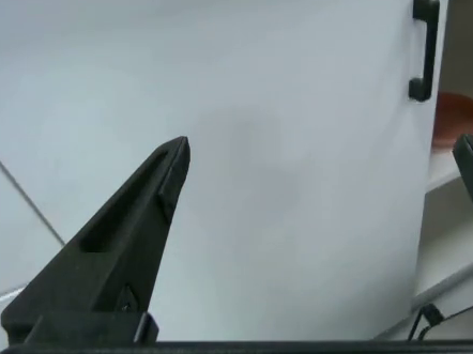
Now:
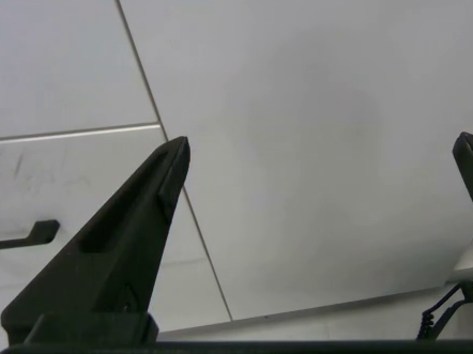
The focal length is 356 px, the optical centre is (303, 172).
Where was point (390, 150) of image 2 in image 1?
[309, 216]
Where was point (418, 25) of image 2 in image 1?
[292, 112]
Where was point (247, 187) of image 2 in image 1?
[184, 295]
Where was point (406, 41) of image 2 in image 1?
[286, 127]
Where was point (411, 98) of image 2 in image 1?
[310, 169]
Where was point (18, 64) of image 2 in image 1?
out of view
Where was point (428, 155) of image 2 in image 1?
[345, 210]
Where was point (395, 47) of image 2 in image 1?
[279, 134]
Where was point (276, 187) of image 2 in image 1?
[214, 285]
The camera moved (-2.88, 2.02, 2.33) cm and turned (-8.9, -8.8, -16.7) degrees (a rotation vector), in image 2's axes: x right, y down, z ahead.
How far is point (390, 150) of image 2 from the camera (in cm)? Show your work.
Same point in image 1: (309, 216)
Lens distortion: small
Corrected for the turn = (309, 216) rotated by (8.9, 8.8, 16.7) degrees = (358, 169)
Parallax in x = 358 − 390 = -32 px
Pixels from centre = 358 − 303 = 55 px
Depth = (focal length × move right − pixels from centre × move ahead) ÷ parallax = (356 × (-2.88) − 55 × 2.33) ÷ (-32) = (-1025.28 − 128.15) ÷ (-32) = -1153.43 ÷ (-32) = 36.0 cm
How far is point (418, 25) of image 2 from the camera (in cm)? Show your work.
Same point in image 1: (292, 112)
Lens distortion: small
Corrected for the turn = (292, 112) rotated by (8.9, 8.8, 16.7) degrees = (374, 60)
Parallax in x = 374 − 418 = -44 px
Pixels from centre = 374 − 303 = 71 px
Depth = (focal length × move right − pixels from centre × move ahead) ÷ parallax = (356 × (-2.88) − 71 × 2.33) ÷ (-44) = (-1025.28 − 165.43) ÷ (-44) = -1190.71 ÷ (-44) = 27.1 cm
